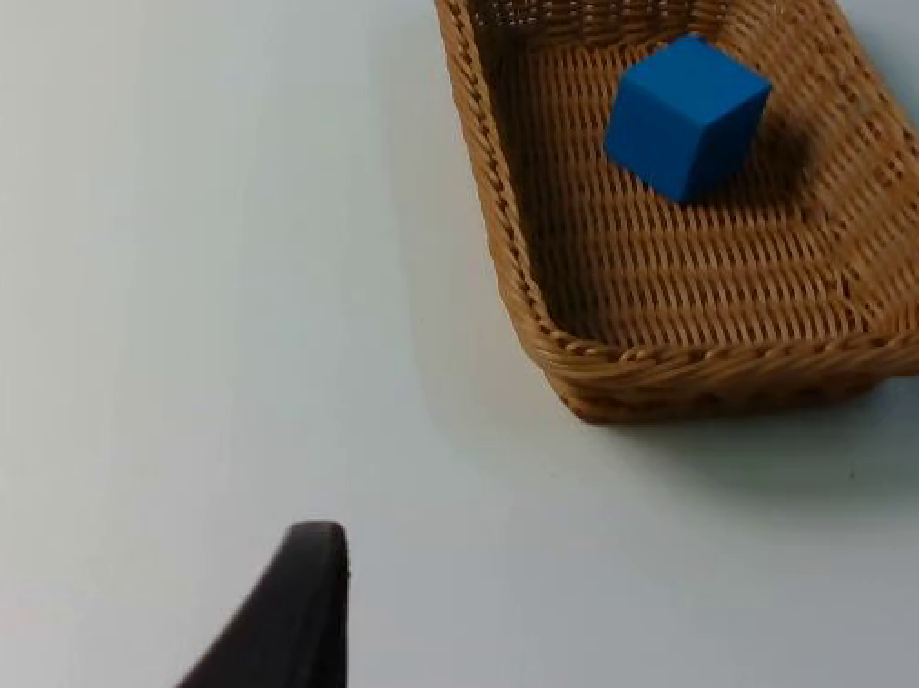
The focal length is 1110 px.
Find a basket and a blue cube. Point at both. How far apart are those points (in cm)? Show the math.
Basket: at (816, 282), depth ≈ 51.8 cm
Blue cube: at (687, 113), depth ≈ 51.3 cm
Difference in the image plane ≈ 9.8 cm
Depth difference = 51.8 − 51.3 = 0.5 cm
Straight-line distance = √(difference in the image plane² + depth difference²) = √(9.8² + 0.5²) = 9.8 cm
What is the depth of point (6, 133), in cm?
58.2
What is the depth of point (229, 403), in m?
0.476
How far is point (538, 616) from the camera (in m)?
0.419
